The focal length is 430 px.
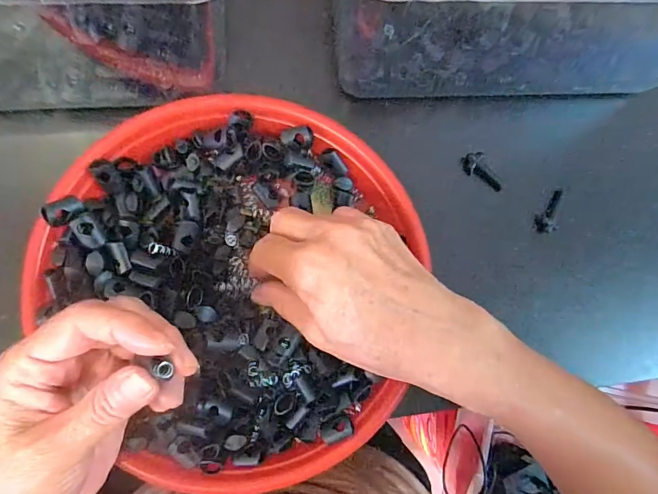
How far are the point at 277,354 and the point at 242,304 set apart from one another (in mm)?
39

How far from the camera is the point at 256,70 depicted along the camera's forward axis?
30.6 centimetres

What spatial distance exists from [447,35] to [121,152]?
22.9cm

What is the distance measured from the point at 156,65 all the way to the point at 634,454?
374 millimetres

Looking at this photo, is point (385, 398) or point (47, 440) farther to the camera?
point (385, 398)

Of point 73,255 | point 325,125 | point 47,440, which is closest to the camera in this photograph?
point 47,440

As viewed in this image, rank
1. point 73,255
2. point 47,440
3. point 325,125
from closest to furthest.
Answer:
point 47,440
point 73,255
point 325,125

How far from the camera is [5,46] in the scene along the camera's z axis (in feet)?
0.883

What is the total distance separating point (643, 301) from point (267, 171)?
1.001 feet

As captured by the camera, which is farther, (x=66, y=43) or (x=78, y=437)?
(x=66, y=43)

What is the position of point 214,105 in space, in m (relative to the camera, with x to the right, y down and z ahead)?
(-0.073, -0.090, 0.280)

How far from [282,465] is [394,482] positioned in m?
0.175

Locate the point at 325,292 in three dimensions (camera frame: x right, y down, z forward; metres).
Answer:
(-0.001, 0.022, 0.210)

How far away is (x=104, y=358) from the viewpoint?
219 mm

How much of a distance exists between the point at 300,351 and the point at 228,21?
8.66 inches

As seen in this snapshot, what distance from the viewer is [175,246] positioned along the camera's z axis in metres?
0.268

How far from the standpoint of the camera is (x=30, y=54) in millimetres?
269

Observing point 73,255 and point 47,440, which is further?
point 73,255

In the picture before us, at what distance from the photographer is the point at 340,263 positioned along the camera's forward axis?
20.9 cm

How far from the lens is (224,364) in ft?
0.861

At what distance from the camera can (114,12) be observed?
0.886 ft

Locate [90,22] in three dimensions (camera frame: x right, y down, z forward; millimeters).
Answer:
(-142, -134, 267)

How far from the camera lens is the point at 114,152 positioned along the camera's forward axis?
27.0 centimetres
